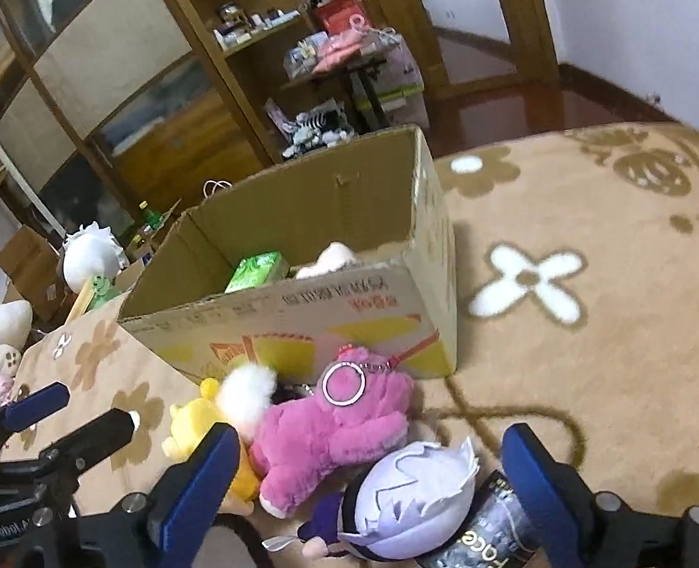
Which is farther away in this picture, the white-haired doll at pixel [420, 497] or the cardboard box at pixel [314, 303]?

cardboard box

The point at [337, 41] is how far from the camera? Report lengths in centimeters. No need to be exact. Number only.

96

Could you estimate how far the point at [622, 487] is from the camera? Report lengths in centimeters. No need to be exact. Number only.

12

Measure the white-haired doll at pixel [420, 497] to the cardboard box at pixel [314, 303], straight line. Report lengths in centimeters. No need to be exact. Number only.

11

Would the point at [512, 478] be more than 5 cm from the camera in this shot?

Yes

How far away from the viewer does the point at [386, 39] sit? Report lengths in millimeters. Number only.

1069

